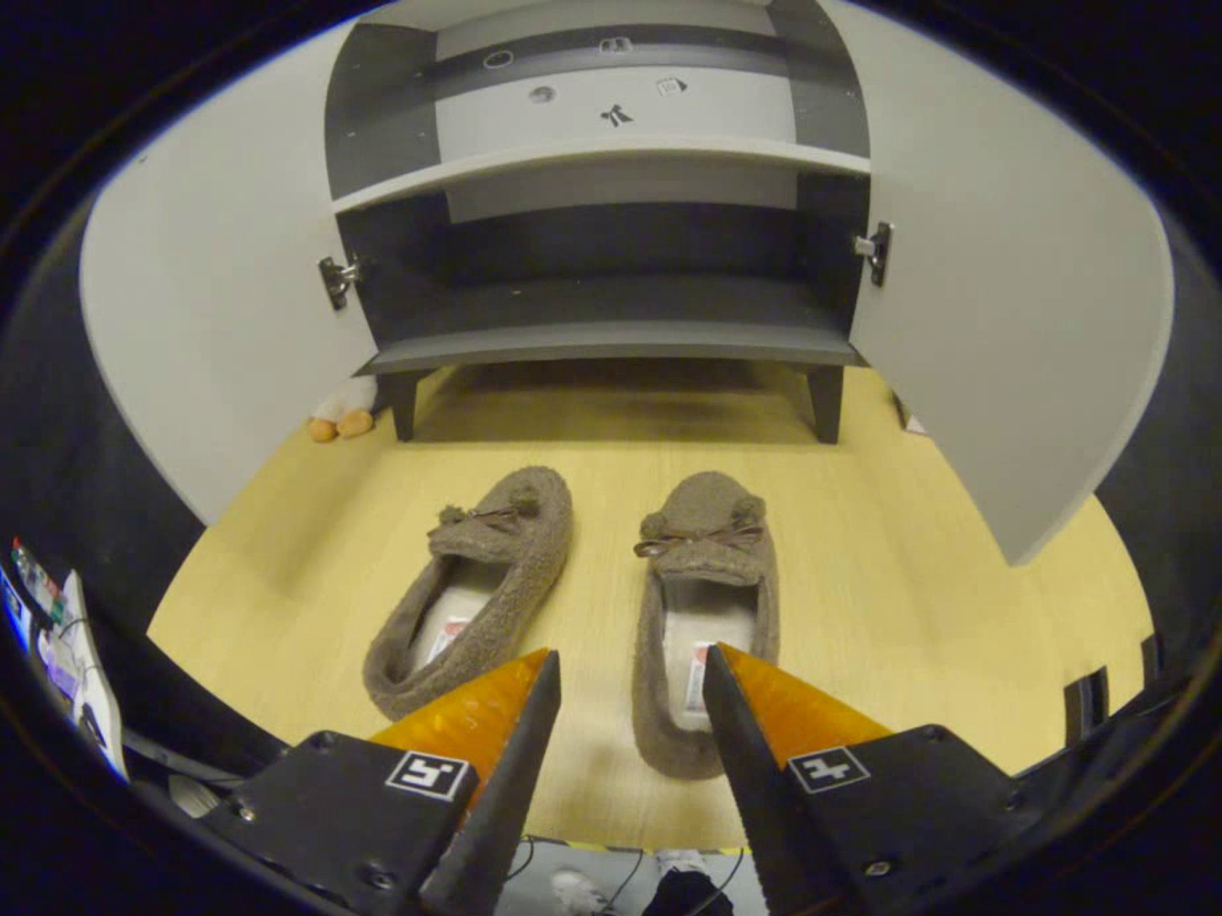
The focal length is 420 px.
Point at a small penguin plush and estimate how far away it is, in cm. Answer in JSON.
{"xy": [341, 416], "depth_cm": 44.2}
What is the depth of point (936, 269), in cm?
17.3
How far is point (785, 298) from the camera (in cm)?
40.6
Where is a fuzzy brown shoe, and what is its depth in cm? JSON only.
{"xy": [464, 606], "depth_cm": 25.1}
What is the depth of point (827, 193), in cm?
29.4
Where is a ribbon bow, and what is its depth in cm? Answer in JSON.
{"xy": [737, 536], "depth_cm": 23.9}
